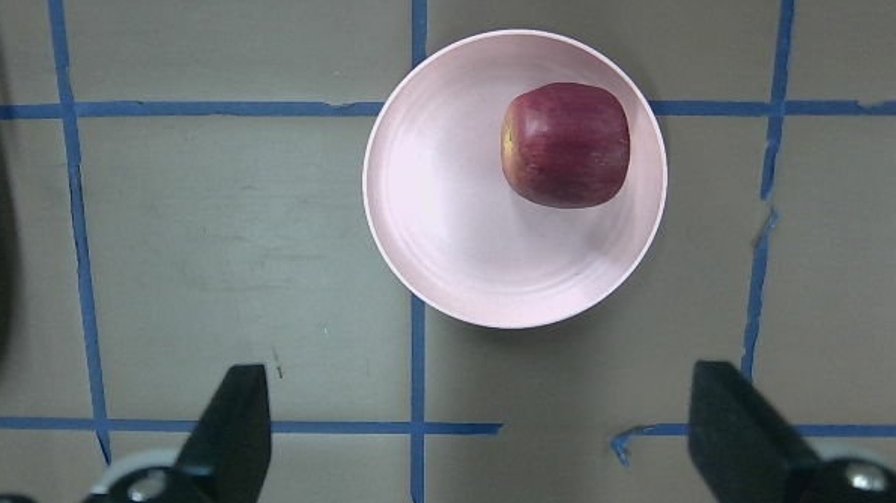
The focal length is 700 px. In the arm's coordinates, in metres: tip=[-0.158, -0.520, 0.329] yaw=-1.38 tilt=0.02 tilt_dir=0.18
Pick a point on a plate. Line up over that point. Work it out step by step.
Plate: pixel (490, 257)
Spot straight below the gripper: (455, 178)
Error right in the picture ≈ 0.024 m
Error up in the picture ≈ -0.056 m
Picture right, in the arm's axes = (cos(yaw), sin(yaw)) = (cos(-1.38), sin(-1.38)) = (0.190, -0.982)
Picture up, in the arm's axes = (-sin(yaw), cos(yaw)) = (0.982, 0.190)
Move = error right × picture right + error up × picture up = 0.024 × (0.190, -0.982) + (-0.056) × (0.982, 0.190) = (-0.050, -0.034) m
Goal = tip + move = (-0.158, -0.520) + (-0.050, -0.034) = (-0.208, -0.554) m
Distance to move = √((-0.050)² + (-0.034)²) = 0.060 m
Lined up already (within 0.02 m)? 0.060 ≥ 0.02, so no
